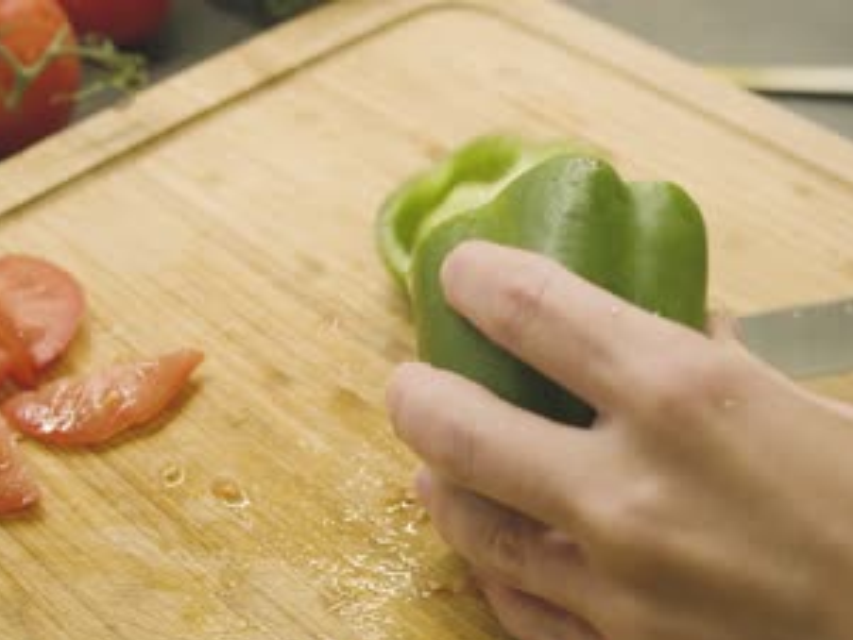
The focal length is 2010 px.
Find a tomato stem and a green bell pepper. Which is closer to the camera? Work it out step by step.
Tomato stem: pixel (32, 72), depth: about 71.5 cm
Green bell pepper: pixel (554, 227), depth: about 57.0 cm
Compare the depths: 57.0 < 71.5
Answer: green bell pepper
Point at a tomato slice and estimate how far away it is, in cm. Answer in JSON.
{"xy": [100, 400], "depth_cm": 61.7}
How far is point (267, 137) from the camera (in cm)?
71.2
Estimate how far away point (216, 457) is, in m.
0.615
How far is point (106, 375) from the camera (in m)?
0.624
